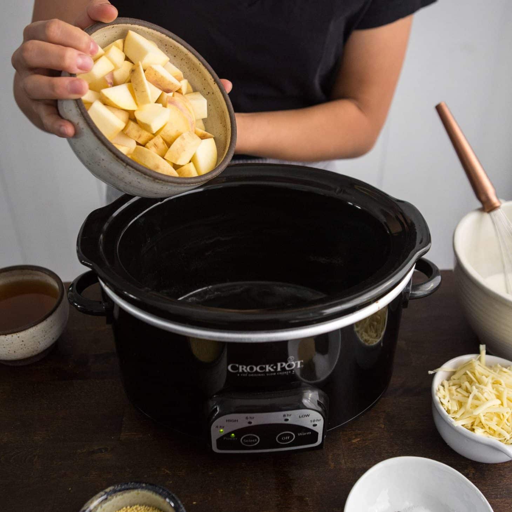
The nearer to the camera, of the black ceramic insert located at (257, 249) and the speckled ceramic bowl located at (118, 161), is the speckled ceramic bowl.
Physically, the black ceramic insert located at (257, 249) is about 15.4 inches in length.
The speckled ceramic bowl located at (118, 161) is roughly 6.7 inches across.
